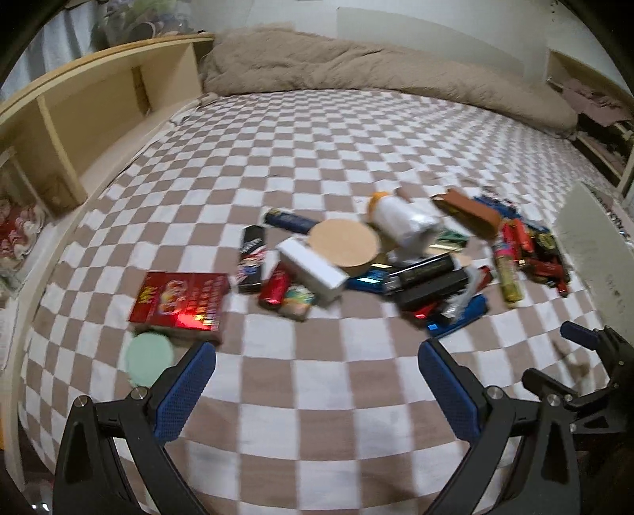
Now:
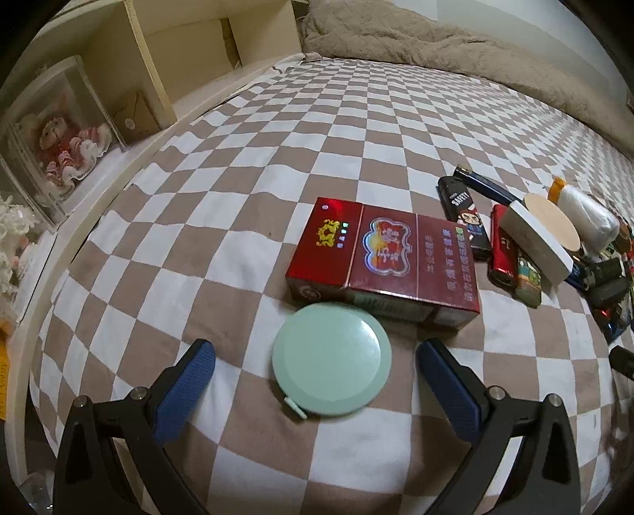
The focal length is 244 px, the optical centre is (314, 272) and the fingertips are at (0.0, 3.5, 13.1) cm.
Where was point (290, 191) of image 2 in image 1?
[146, 262]
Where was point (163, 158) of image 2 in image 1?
[80, 235]
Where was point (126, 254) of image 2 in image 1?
[66, 313]
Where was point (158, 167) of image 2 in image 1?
[78, 244]
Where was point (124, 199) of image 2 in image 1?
[59, 273]
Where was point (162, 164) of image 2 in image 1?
[80, 241]
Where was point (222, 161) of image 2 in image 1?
[114, 238]
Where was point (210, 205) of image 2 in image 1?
[105, 277]
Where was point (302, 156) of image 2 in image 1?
[158, 230]
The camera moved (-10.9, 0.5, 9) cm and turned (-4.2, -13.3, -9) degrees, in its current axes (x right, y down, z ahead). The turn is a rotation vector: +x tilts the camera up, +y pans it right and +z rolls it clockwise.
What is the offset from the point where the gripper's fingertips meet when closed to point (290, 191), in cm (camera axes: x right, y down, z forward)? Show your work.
In image 1: (146, 262)
Lens distortion: too large to triangulate
Estimated depth ≈ 17.1 cm
Right of the camera ≈ -1.8 cm
Down from the camera ≈ -5.9 cm
Offset = (right, down, depth) − fingertips = (-1.8, -5.9, 17.1) − (0.0, 3.5, 13.1) = (-1.8, -9.4, 4.0) cm
Between the fingers? no
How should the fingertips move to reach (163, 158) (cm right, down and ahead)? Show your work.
In image 1: (80, 235)
Lens distortion: too large to triangulate
Estimated depth ≈ 22.3 cm
Right of the camera ≈ -17.8 cm
Down from the camera ≈ -13.3 cm
Offset = (right, down, depth) − fingertips = (-17.8, -13.3, 22.3) − (0.0, 3.5, 13.1) = (-17.8, -16.8, 9.2) cm
Between the fingers? no
